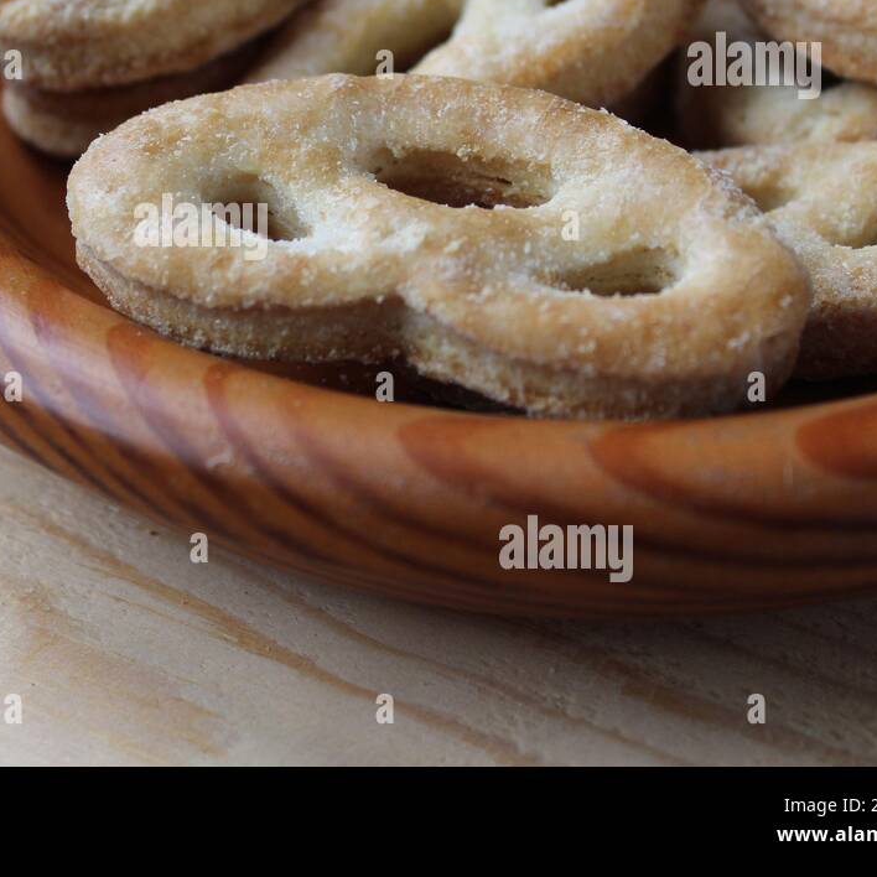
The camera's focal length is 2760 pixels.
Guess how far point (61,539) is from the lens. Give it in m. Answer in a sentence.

The camera depth at point (61,539) is 0.231 meters.

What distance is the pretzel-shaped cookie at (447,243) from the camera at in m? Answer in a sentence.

The distance between the lens and the pretzel-shaped cookie at (447,243) is 0.211 meters.

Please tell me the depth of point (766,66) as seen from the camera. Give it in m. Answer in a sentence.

From the viewpoint of this photo, point (766,66) is 0.245 meters away.

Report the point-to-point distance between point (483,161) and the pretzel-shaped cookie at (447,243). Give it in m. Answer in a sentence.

From point (483,161) to the pretzel-shaped cookie at (447,243) it is 0.014 meters.

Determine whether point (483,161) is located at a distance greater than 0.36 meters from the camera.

No

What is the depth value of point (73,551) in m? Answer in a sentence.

Point (73,551) appears at a camera distance of 0.230 meters.

